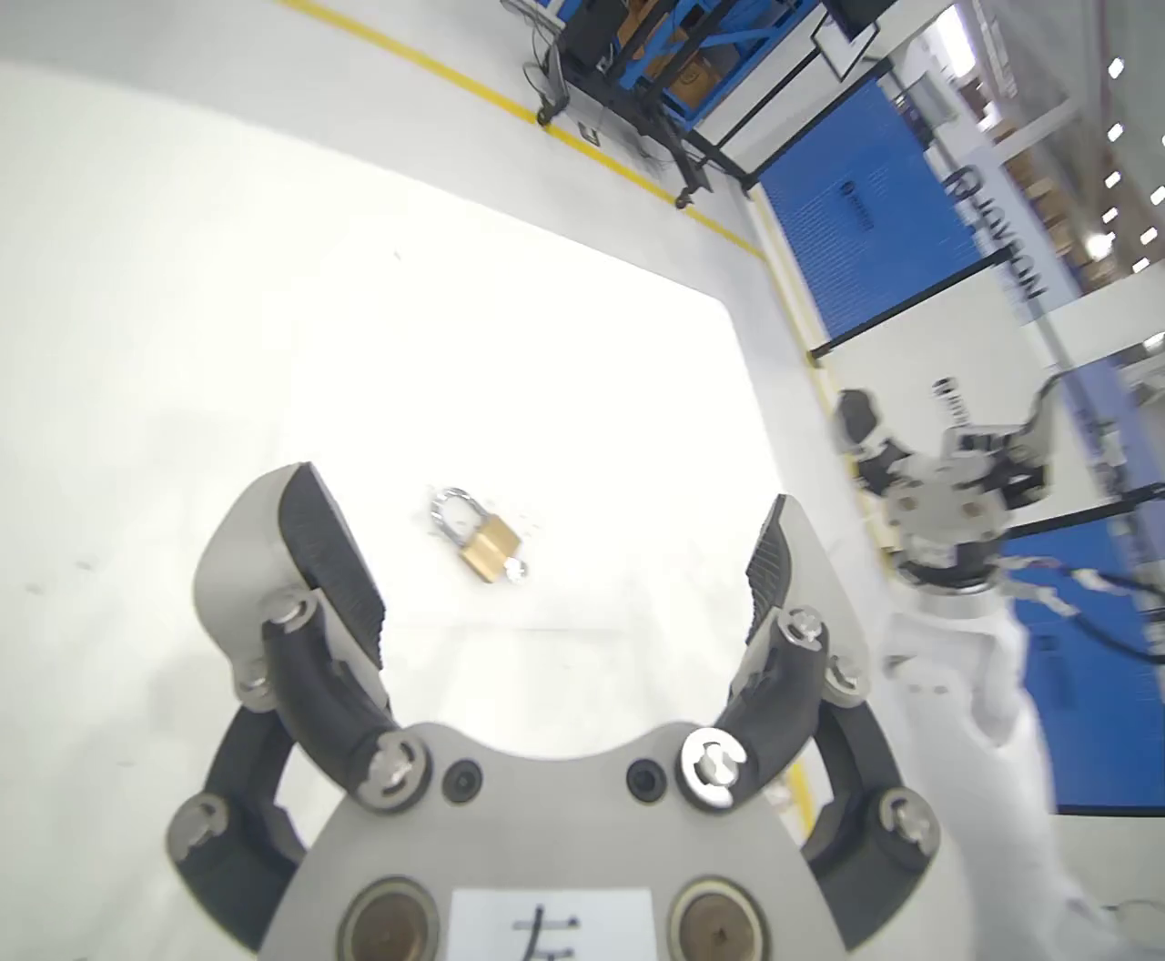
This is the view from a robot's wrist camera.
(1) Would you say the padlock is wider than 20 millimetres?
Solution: Yes.
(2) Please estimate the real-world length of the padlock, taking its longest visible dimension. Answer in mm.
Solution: About 96 millimetres.
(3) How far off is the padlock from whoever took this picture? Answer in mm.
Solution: About 346 millimetres.
